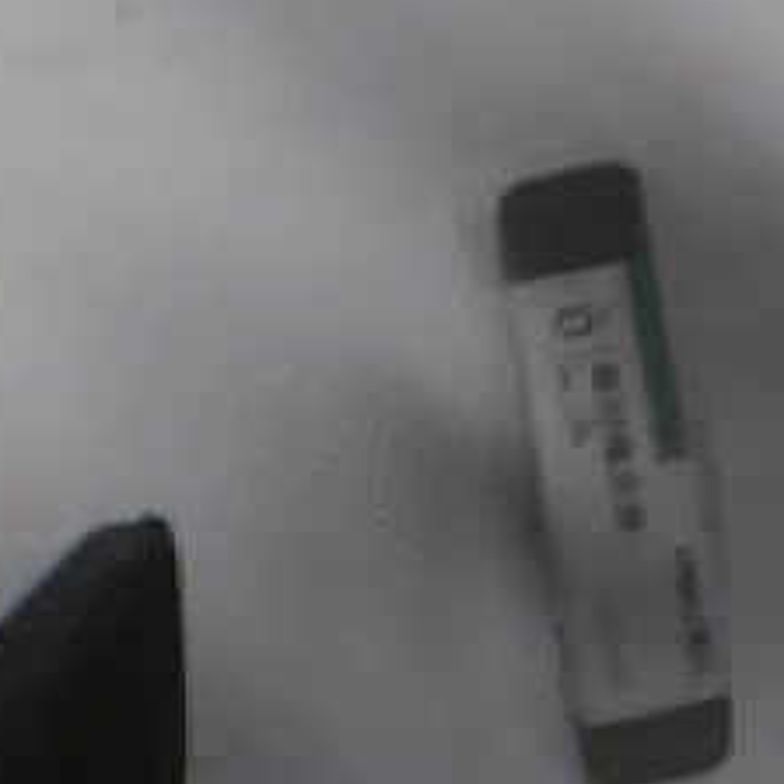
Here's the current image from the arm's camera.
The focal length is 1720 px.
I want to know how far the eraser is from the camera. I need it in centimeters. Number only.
17.5

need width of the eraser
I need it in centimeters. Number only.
1.7

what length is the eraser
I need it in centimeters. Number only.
6.4

